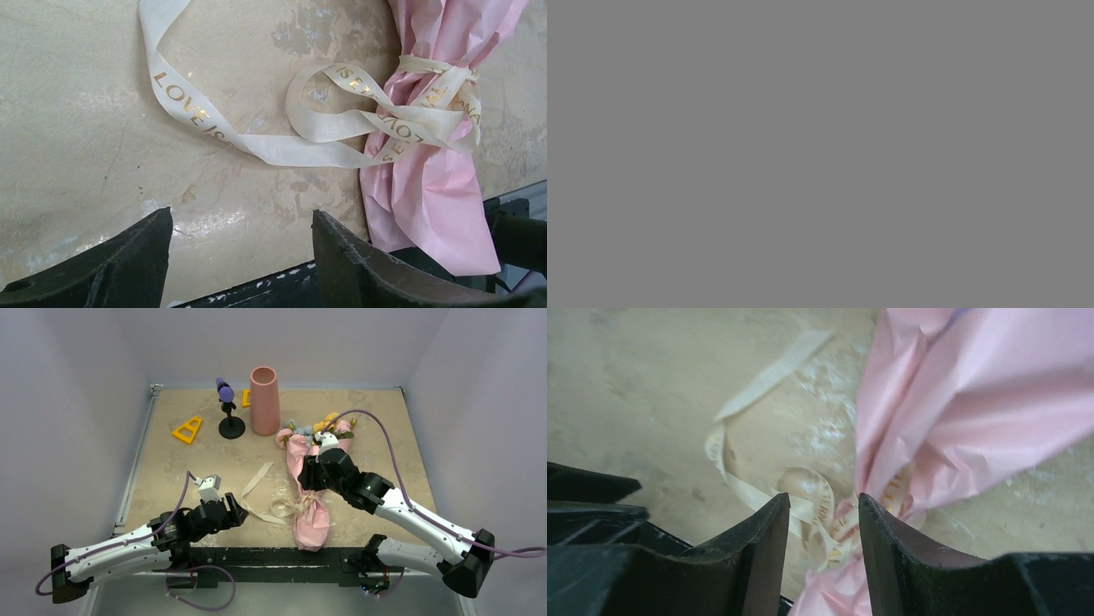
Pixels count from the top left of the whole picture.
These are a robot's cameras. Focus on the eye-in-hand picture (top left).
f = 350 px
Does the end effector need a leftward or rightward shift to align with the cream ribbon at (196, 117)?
Hmm, left.
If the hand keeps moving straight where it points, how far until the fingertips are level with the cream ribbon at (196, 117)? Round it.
8 cm ahead.
